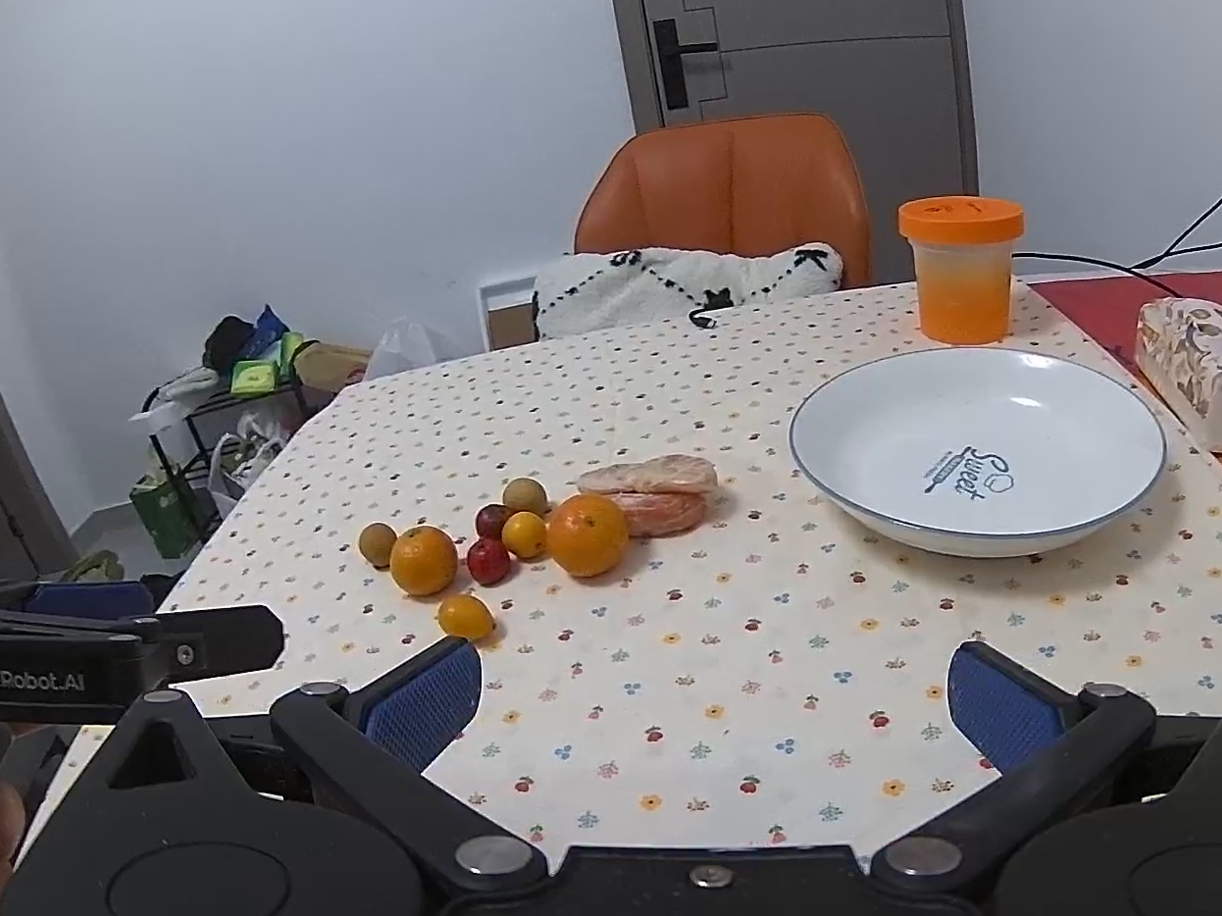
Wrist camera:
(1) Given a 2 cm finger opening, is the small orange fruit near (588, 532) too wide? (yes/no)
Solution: yes
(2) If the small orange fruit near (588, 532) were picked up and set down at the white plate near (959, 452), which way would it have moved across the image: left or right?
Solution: right
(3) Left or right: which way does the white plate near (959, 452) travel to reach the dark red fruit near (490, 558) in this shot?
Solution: left
